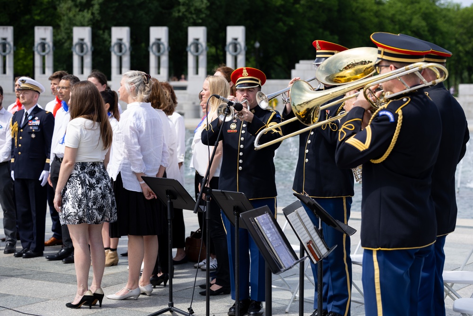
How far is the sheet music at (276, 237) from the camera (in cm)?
751.6
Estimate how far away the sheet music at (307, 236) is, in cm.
777.0
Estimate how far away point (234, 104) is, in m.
9.203
